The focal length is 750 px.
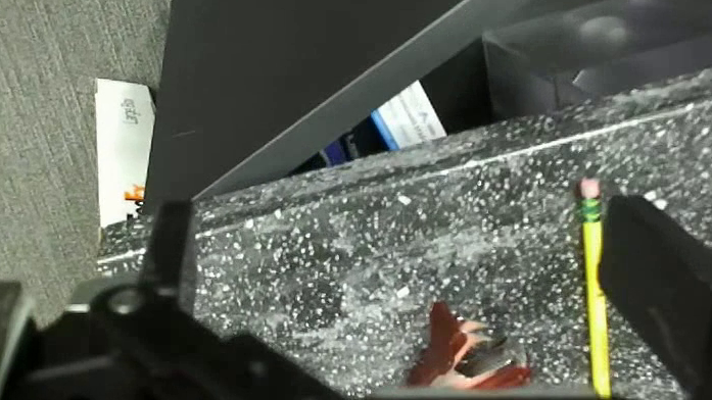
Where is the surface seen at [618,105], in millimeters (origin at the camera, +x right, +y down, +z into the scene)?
(120, -44, 360)

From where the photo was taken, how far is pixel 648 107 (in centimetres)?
35.1

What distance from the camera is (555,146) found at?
13.43 inches

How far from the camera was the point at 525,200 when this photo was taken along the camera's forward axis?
0.350m

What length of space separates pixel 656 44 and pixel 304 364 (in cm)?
39.4

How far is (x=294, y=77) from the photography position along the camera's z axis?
0.415m

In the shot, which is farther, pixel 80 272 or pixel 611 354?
pixel 80 272

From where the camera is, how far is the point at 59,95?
1.111 m

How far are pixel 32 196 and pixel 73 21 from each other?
0.982 feet

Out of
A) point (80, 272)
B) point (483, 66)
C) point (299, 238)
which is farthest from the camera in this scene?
point (80, 272)

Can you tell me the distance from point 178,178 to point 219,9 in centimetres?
36.8

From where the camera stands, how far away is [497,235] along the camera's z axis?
0.356 meters

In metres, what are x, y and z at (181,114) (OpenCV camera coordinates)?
(-0.118, -0.058, 0.493)

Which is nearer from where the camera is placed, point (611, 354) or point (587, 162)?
point (587, 162)

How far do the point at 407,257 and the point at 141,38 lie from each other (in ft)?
2.846

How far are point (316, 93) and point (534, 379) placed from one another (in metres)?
0.180

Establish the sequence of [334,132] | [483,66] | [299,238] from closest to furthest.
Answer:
[299,238] → [334,132] → [483,66]

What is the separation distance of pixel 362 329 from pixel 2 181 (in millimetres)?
975

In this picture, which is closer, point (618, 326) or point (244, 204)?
point (244, 204)

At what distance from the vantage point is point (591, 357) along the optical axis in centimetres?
39.1

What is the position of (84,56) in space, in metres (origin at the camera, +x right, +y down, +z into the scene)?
(-0.414, -0.219, 1.094)

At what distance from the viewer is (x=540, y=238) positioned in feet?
1.182

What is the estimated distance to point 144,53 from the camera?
110.9 centimetres
